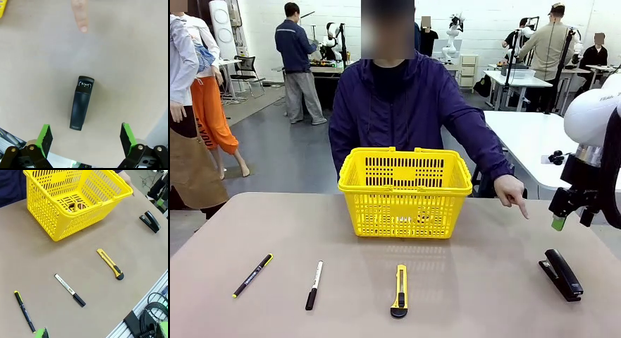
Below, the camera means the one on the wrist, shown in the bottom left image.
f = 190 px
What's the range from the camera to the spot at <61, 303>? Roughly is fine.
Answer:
roughly 58 centimetres
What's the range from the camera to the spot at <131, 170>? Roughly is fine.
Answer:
roughly 360 centimetres
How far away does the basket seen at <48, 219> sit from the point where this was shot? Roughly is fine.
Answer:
roughly 62 centimetres
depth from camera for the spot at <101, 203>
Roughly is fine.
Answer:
roughly 60 centimetres
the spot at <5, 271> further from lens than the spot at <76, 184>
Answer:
no
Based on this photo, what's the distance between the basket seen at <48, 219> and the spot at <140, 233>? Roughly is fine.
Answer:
roughly 48 centimetres
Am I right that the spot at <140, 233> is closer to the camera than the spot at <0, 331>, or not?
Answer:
no
